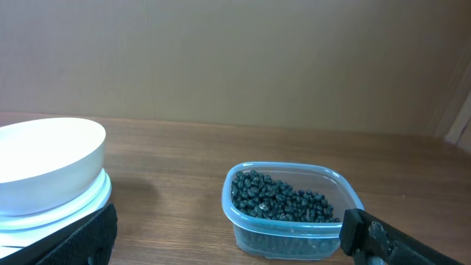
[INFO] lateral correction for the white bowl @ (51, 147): left
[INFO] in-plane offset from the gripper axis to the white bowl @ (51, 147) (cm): left 28.3; down 10.3
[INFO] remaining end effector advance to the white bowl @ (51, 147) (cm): 25.0
